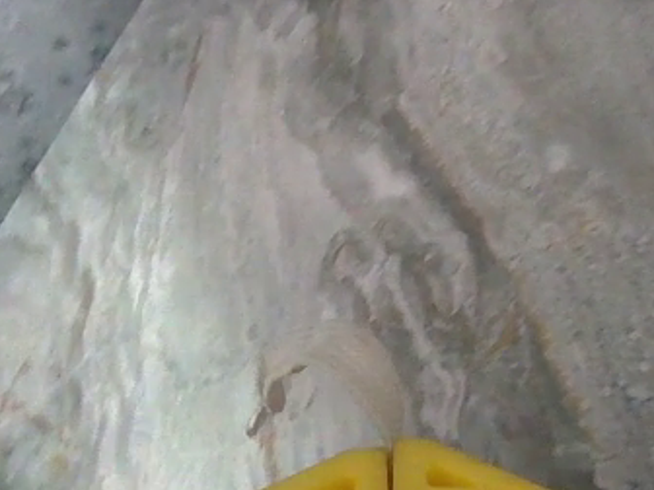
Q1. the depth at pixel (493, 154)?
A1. 0.275 metres

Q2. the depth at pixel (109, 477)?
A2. 0.401 metres

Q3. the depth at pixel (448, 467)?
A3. 0.084 metres

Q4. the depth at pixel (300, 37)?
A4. 0.382 metres

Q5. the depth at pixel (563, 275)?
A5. 0.242 metres

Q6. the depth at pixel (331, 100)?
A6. 0.351 metres

